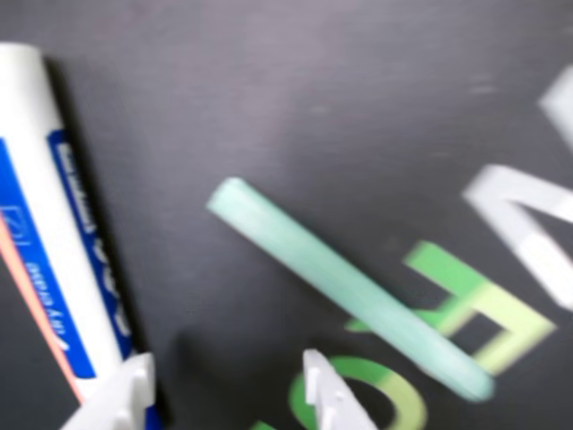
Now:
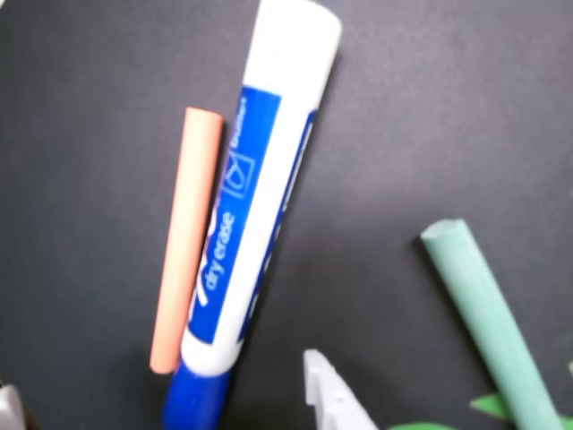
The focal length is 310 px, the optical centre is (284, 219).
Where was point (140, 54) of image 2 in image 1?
out of view
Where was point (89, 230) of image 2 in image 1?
out of view
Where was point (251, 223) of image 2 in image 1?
[60, 258]
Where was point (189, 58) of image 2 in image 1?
out of view
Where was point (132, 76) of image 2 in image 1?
out of view
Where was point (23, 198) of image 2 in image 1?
out of view
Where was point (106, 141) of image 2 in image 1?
out of view
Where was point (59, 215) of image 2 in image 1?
out of view
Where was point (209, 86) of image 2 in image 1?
out of view
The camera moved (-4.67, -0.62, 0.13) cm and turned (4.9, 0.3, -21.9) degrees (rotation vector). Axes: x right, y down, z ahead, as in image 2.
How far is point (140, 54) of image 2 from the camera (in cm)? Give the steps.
Match in image 1: out of view, so can't triangulate
Estimated depth ≈ 9.0 cm
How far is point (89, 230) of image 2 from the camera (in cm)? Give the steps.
Match in image 1: out of view, so can't triangulate
Estimated depth ≈ 10.7 cm
